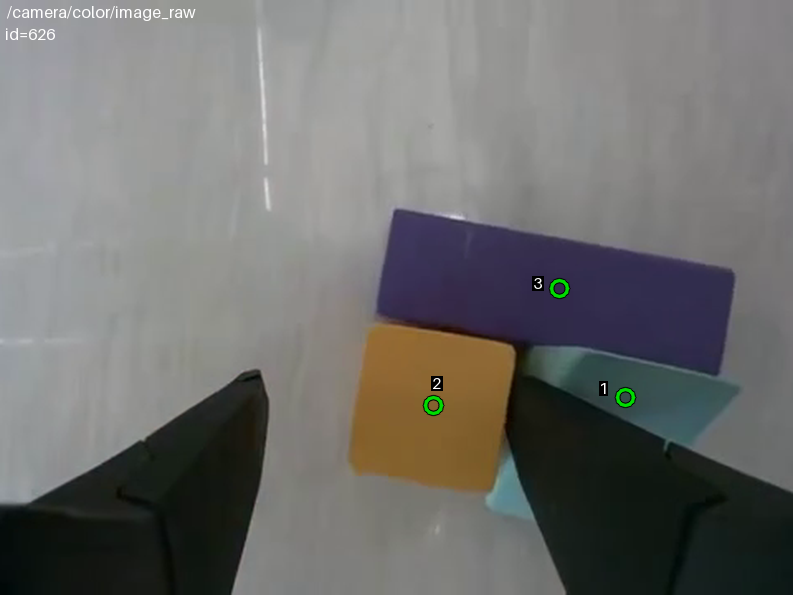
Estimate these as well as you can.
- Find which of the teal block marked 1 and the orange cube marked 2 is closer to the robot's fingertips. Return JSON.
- {"result": "orange cube"}
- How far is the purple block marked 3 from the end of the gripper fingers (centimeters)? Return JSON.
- {"result_cm": 4.5}
